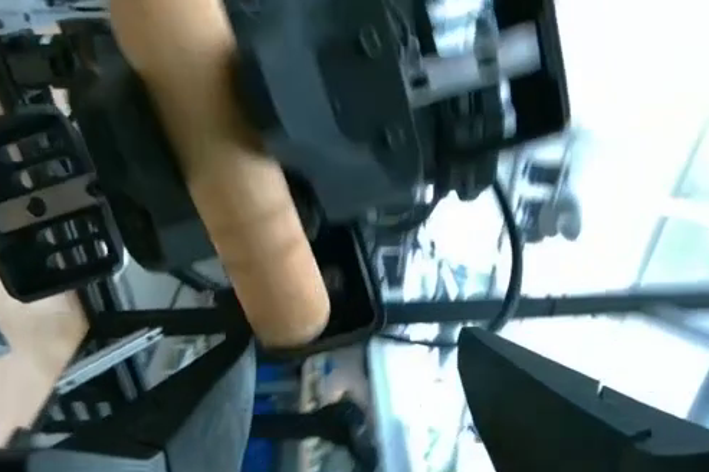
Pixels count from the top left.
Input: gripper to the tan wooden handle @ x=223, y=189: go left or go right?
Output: left
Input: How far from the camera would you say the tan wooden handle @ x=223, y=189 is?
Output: 0.081m
